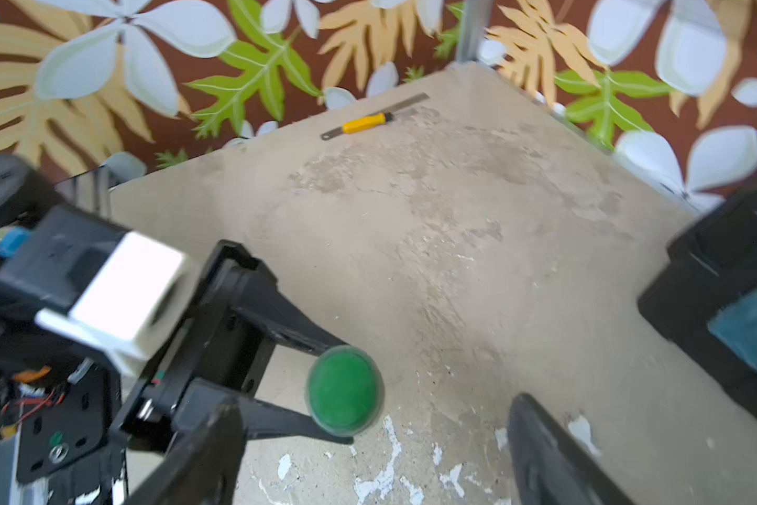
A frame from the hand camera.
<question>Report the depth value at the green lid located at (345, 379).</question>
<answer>15.2 centimetres</answer>
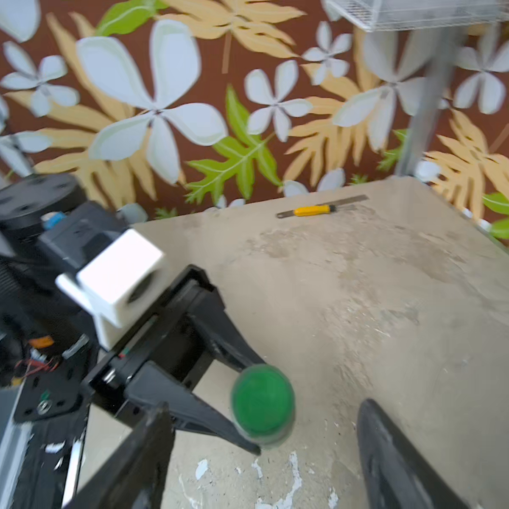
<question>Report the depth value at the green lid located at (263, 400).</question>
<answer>14.2 centimetres</answer>
